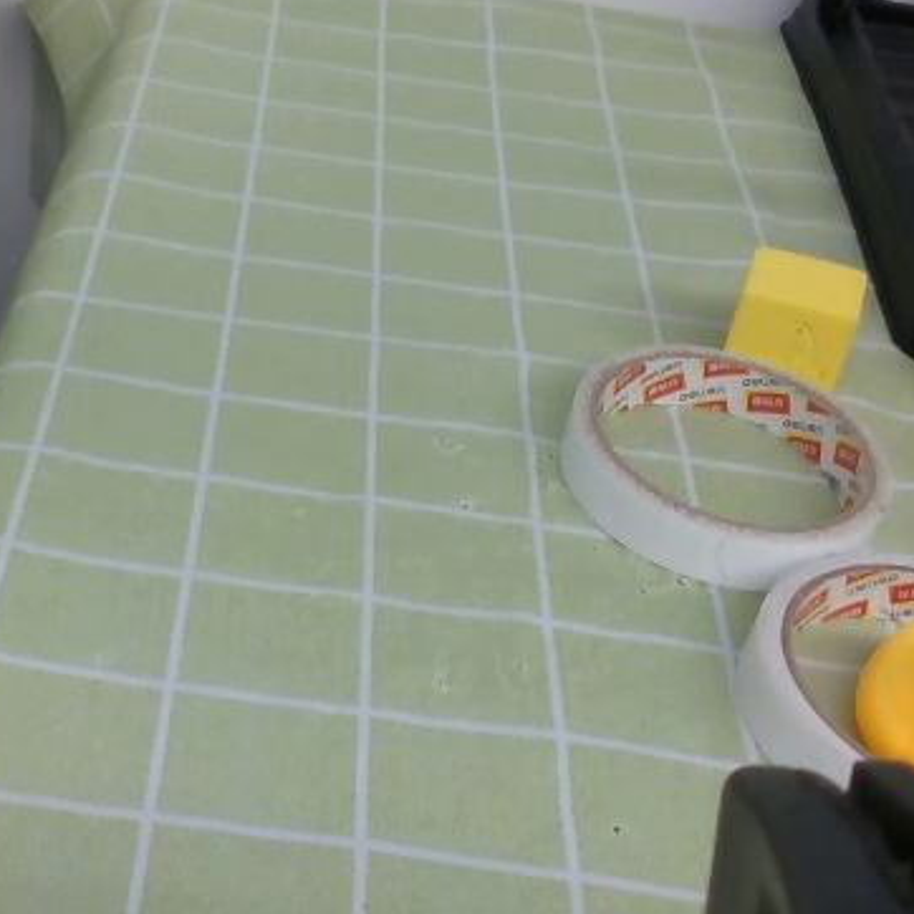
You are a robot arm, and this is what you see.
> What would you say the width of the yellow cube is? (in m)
Around 0.035 m, I'd say.
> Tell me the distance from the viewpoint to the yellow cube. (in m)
0.476 m.
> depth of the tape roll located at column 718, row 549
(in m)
0.423 m.
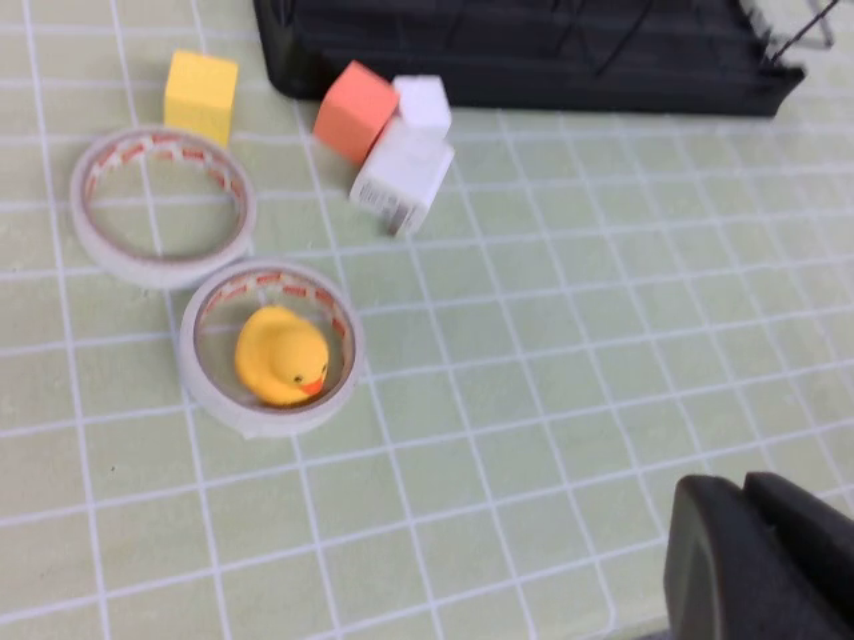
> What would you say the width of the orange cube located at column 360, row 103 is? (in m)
Around 0.038 m, I'd say.
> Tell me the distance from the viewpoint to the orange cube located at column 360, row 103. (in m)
0.479 m.
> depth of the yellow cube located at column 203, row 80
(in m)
0.443 m.
